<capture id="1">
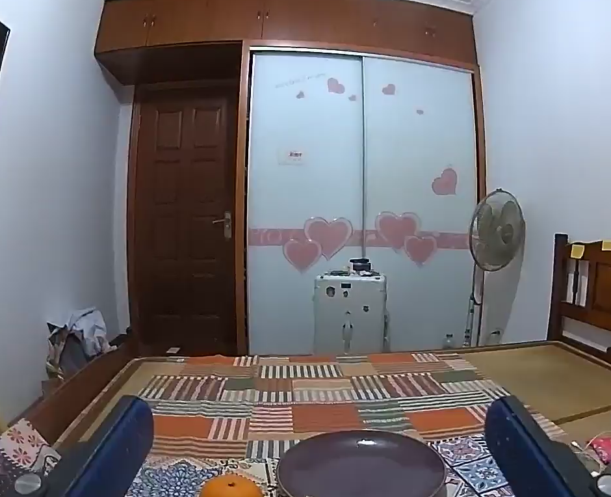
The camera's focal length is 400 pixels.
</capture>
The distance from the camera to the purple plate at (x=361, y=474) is 0.41m.
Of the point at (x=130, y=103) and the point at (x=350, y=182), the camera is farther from the point at (x=130, y=103).
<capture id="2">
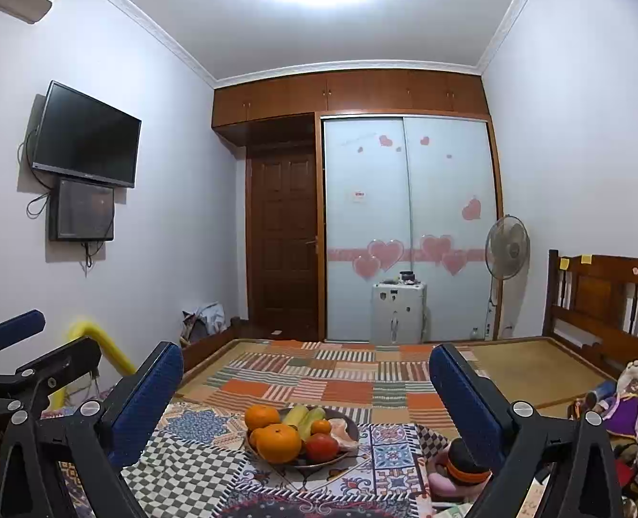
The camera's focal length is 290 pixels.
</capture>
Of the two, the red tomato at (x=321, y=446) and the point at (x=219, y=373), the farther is the point at (x=219, y=373).
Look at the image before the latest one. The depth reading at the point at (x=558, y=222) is 1.69m.
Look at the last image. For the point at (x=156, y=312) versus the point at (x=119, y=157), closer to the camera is the point at (x=119, y=157).
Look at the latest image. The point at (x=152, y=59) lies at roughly 1.50m from the camera.
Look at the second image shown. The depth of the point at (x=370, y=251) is 2.35m.
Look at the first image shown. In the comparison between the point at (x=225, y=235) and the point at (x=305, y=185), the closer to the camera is the point at (x=305, y=185).
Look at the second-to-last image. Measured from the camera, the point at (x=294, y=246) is 2.36m away.
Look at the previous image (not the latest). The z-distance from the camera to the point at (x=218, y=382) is 1.23m.
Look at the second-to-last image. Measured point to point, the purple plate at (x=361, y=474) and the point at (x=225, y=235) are 2.57m apart.
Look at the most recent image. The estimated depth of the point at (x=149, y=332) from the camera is 1.68m.
